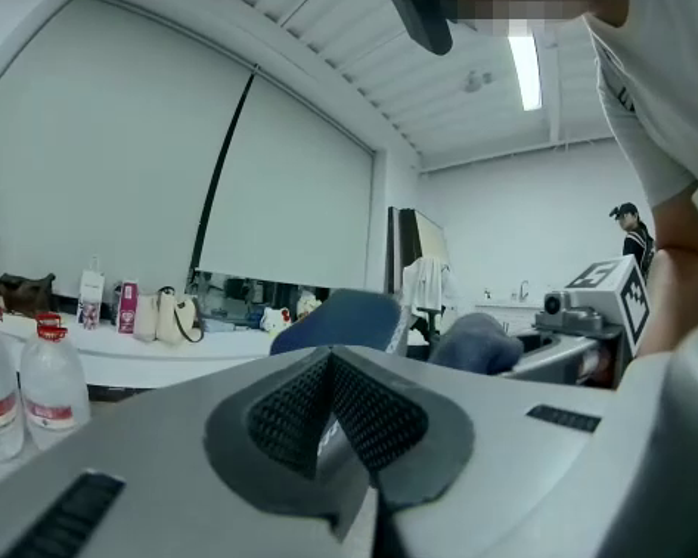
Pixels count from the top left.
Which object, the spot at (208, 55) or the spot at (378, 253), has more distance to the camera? The spot at (378, 253).
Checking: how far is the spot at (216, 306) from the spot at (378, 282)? 1.69 metres.
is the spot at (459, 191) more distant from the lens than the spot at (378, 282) Yep.
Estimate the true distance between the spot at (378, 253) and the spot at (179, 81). 2.52 metres.
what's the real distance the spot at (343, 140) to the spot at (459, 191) 1.88 metres.
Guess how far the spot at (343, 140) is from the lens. 2.26 metres.
